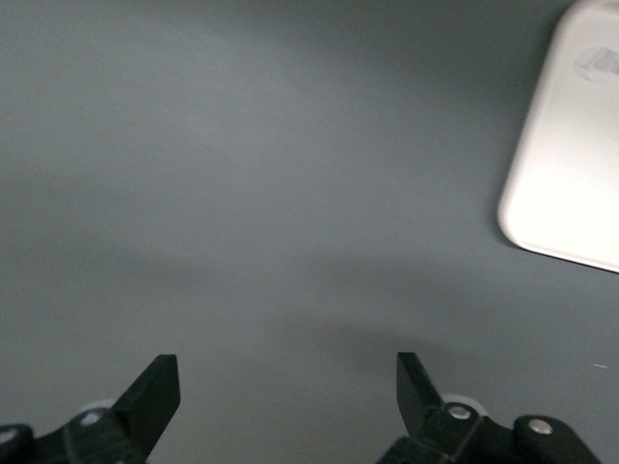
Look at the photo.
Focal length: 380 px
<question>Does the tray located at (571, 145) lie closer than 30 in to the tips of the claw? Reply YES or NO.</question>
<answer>YES</answer>
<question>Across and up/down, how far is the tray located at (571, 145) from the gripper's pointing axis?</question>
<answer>right: 9.6 in and up: 5.1 in</answer>
